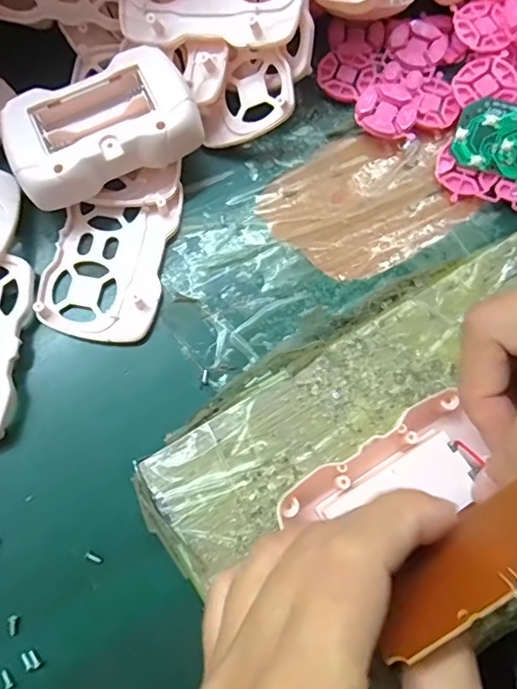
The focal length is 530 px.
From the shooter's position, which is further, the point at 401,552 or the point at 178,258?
the point at 178,258

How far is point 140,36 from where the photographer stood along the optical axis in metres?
0.246

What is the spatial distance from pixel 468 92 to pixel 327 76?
0.240 ft

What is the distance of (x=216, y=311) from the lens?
246 millimetres

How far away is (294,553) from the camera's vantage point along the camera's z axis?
0.150m

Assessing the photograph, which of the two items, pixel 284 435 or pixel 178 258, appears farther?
pixel 178 258

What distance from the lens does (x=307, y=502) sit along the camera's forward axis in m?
0.204

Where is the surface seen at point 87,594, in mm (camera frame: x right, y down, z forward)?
(-69, 100, 217)

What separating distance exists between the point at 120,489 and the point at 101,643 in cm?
5.8

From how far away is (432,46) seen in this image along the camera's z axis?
27.4 cm

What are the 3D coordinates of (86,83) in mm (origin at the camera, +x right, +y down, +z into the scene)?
(-78, -119, 233)

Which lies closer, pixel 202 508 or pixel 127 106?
pixel 202 508

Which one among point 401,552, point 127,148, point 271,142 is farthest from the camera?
point 271,142

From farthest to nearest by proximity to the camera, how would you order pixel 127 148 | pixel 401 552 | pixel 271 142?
pixel 271 142 → pixel 127 148 → pixel 401 552

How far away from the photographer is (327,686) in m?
0.113

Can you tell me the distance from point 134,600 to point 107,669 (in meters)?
0.026

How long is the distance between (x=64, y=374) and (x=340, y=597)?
0.167 m

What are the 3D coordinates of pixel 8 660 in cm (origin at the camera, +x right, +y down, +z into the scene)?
(-9.7, 12.2, 21.1)

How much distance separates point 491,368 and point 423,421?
0.141ft

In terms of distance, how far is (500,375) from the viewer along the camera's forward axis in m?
0.178

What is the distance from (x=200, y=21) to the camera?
23.8cm

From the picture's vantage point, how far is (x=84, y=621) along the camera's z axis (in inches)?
8.49

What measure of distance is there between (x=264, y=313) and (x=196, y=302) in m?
0.032
